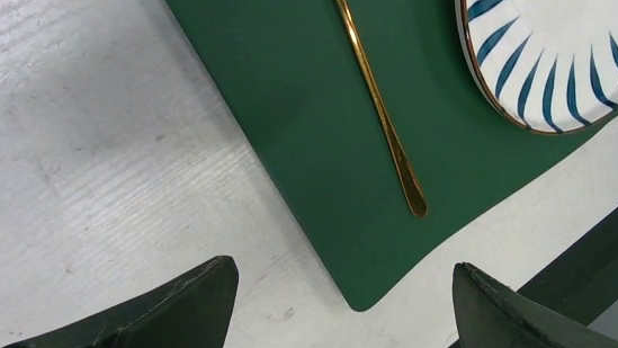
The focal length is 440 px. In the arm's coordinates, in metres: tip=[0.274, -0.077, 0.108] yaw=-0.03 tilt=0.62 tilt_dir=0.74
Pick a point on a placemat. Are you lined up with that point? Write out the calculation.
Placemat: pixel (256, 12)
Where the gripper would land, going straight down: (263, 177)
Gap right in the picture ≈ 0.002 m
Gap up in the picture ≈ 0.077 m
Picture right, in the arm's axes = (cos(yaw), sin(yaw)) = (cos(-0.03), sin(-0.03)) = (1.000, -0.030)
Picture up, in the arm's axes = (-sin(yaw), cos(yaw)) = (0.030, 1.000)
Move = gap right * picture right + gap up * picture up = 0.002 * (1.000, -0.030) + 0.077 * (0.030, 1.000) = (0.004, 0.077) m
New position = tip + move = (0.274, -0.077) + (0.004, 0.077) = (0.278, 0.000) m
Length of the move = sqrt(0.004^2 + 0.077^2) = 0.077 m
Lined up (within 0.02 m)? 0.077 >= 0.02, so no
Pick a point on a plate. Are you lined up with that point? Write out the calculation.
Plate: pixel (566, 26)
Where the gripper would land, going straight down: (263, 177)
Gap right in the picture ≈ 0.191 m
Gap up in the picture ≈ 0.068 m
Picture right, in the arm's axes = (cos(yaw), sin(yaw)) = (cos(-0.03), sin(-0.03)) = (1.000, -0.030)
Picture up, in the arm's axes = (-sin(yaw), cos(yaw)) = (0.030, 1.000)
Move = gap right * picture right + gap up * picture up = 0.191 * (1.000, -0.030) + 0.068 * (0.030, 1.000) = (0.193, 0.062) m
New position = tip + move = (0.274, -0.077) + (0.193, 0.062) = (0.467, -0.015) m
Length of the move = sqrt(0.193^2 + 0.062^2) = 0.203 m
Lined up (within 0.02 m)? 0.203 >= 0.02, so no
